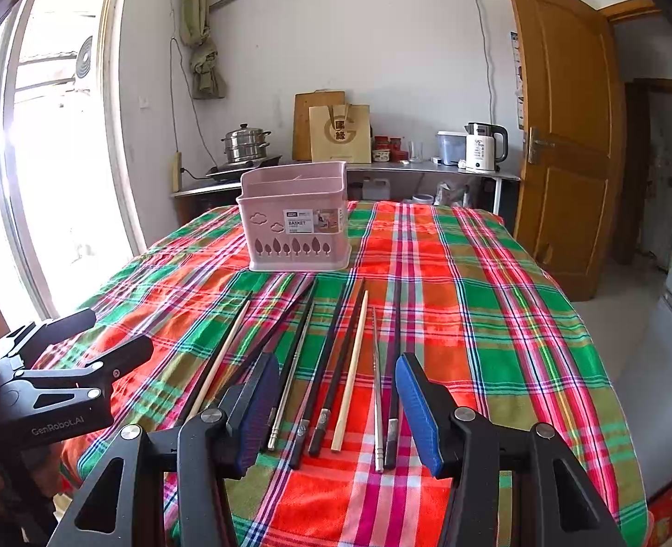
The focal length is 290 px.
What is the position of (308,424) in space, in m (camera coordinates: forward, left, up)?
(0.184, 0.020, -0.108)

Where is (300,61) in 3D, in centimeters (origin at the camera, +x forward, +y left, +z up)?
(140.2, 21.4, 131.7)

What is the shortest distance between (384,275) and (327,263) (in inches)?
3.19

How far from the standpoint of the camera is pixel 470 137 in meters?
1.10

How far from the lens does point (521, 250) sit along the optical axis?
0.42 m

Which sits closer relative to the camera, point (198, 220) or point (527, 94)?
point (198, 220)

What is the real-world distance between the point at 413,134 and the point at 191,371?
1.67m

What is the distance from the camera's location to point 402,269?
0.38 meters

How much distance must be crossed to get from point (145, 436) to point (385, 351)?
0.22 meters

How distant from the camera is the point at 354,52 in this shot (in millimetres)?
1325

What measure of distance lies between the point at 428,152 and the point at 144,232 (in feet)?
5.49

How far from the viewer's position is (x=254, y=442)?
7.3 cm

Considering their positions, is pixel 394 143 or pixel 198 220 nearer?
pixel 198 220

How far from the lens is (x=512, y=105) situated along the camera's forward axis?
1.27 m

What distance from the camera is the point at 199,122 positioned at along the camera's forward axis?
1.55m

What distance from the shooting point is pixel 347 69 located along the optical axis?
1387 millimetres

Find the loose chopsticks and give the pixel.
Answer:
[337, 371]
